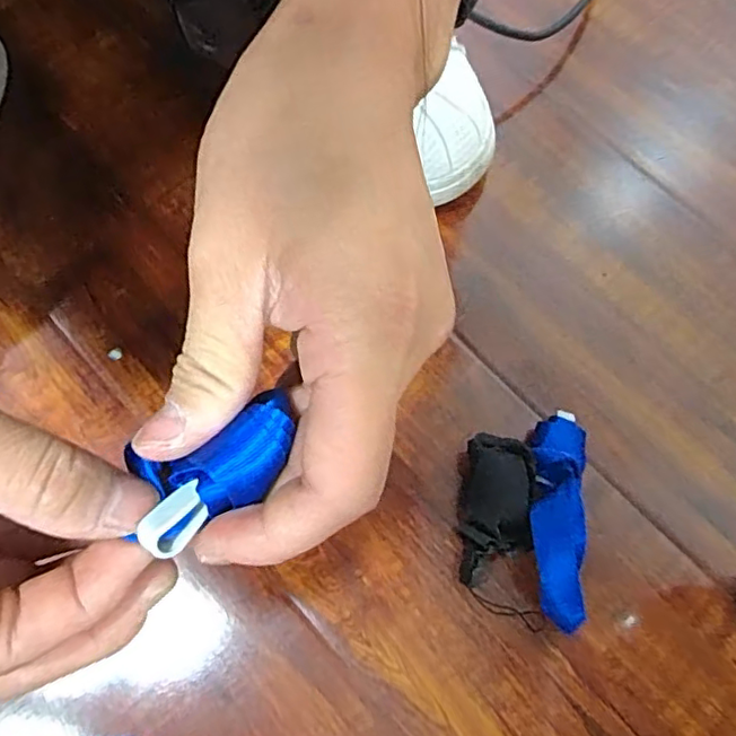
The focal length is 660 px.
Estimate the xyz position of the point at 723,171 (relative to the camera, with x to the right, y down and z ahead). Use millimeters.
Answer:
(203, -113, 376)

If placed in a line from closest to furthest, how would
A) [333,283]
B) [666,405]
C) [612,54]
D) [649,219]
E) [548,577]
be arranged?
[333,283] < [548,577] < [666,405] < [649,219] < [612,54]

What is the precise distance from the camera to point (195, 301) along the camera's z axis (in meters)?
0.150

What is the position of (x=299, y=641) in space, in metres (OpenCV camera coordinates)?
(-0.031, 0.124, 0.299)

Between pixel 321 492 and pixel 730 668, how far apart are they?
260mm

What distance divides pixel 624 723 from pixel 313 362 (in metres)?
0.253

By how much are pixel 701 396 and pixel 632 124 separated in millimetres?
167

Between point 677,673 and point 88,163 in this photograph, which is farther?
point 88,163

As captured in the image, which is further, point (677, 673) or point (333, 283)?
point (677, 673)

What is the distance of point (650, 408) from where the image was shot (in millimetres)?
330

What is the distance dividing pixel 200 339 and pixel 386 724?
219 millimetres

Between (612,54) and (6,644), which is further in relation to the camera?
(612,54)

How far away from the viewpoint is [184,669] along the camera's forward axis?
29.4cm

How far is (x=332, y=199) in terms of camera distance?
5.37 inches

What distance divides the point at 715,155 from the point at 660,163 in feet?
0.105

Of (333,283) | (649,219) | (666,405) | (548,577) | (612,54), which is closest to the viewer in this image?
(333,283)

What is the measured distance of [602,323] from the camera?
343 mm

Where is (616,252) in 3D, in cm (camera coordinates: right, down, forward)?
(13.5, -6.3, 35.6)

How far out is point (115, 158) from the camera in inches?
14.90

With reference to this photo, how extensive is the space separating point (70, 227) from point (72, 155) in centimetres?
4.9

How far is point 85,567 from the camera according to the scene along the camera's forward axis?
0.498ft

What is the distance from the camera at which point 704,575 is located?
1.007ft

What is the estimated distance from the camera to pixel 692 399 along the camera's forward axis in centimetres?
33.2
